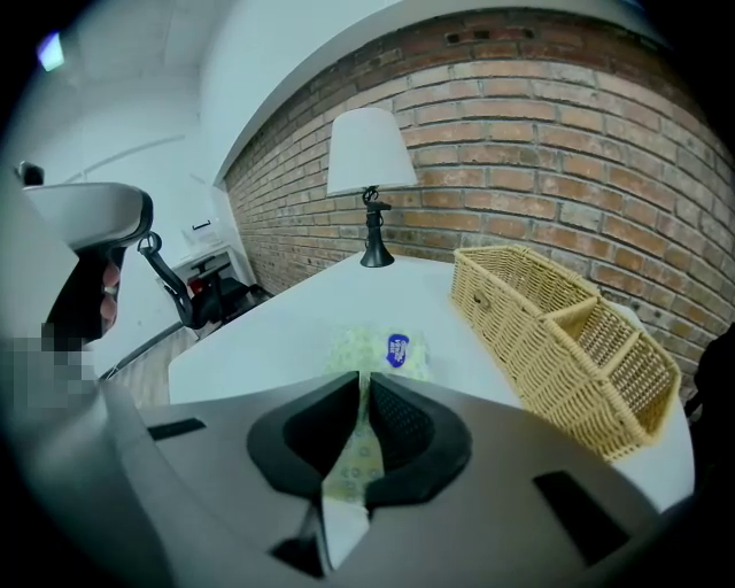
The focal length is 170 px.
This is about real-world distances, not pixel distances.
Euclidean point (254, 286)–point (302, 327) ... 90.7 inches
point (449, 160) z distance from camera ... 14.4 inches
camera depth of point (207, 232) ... 59.7 inches
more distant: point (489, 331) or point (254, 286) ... point (254, 286)
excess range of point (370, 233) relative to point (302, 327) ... 6.7 inches
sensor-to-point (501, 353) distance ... 6.6 inches
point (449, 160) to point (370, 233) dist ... 11.5 inches
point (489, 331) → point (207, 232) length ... 96.9 inches
